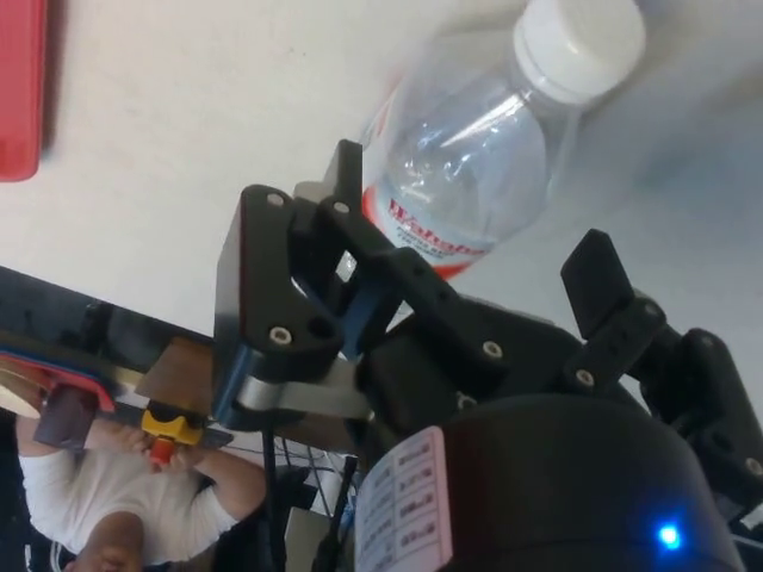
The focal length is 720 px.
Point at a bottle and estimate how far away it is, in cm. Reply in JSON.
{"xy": [477, 130], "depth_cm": 22.3}
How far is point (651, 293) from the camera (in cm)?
38.8
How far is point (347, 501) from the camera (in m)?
1.264
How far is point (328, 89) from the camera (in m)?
0.291
